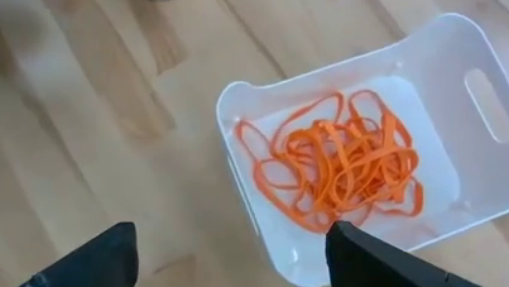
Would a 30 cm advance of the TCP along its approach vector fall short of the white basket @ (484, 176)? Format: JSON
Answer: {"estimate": false}
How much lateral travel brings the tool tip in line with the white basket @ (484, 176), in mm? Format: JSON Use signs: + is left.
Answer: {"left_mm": -204}
